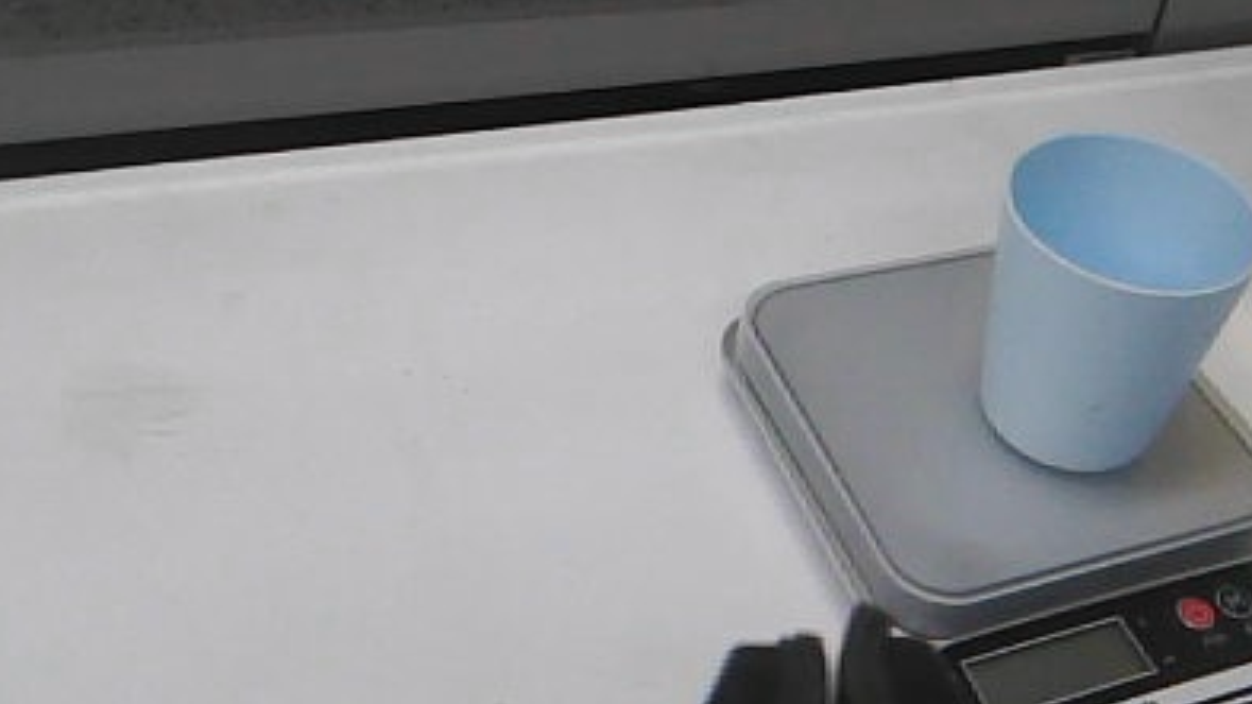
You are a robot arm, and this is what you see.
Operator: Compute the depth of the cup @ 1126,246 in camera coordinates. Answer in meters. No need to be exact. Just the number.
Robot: 0.48
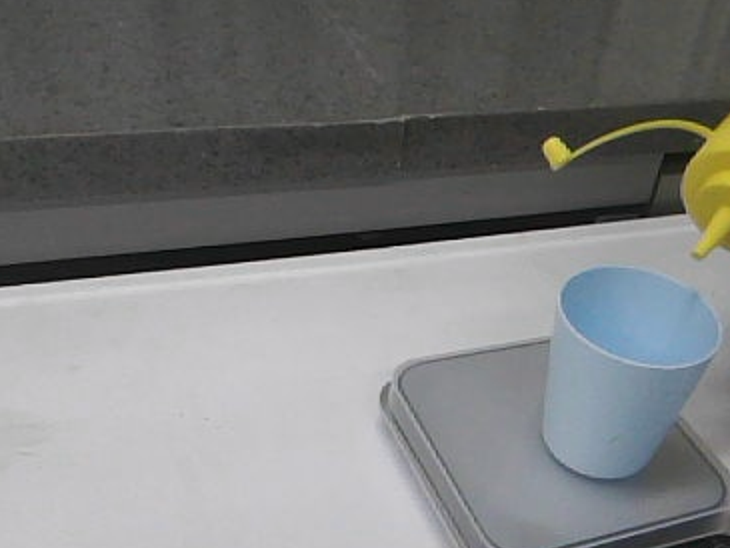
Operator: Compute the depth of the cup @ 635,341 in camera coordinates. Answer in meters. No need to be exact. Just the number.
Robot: 0.48
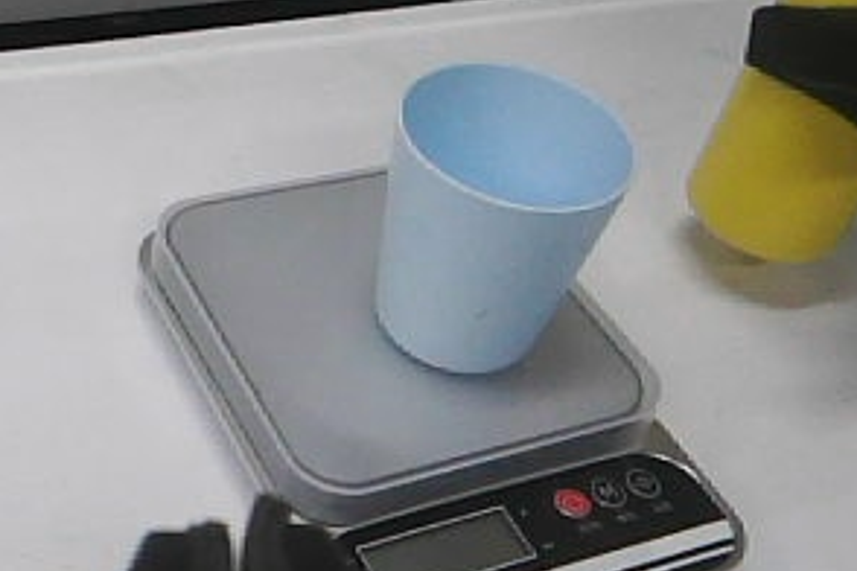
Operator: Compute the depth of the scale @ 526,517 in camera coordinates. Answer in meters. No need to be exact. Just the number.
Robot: 0.46
